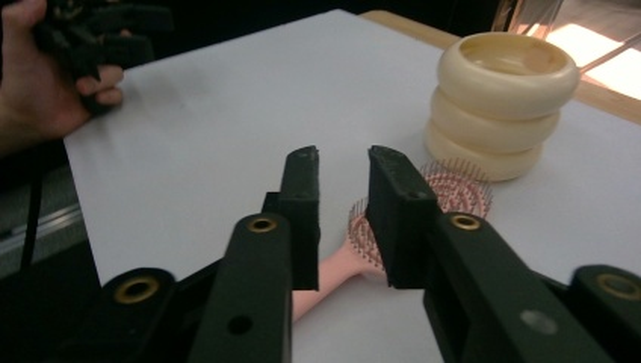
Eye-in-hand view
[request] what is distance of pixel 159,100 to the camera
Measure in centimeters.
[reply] 42.3 centimeters
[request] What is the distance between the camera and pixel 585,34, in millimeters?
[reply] 2201 millimeters
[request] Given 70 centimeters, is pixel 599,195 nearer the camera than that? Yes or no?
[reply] yes
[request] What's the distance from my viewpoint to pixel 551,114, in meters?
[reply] 0.250 meters
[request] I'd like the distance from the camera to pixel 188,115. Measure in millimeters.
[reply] 396 millimeters
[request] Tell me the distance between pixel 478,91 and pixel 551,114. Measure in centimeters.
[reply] 6.4 centimeters
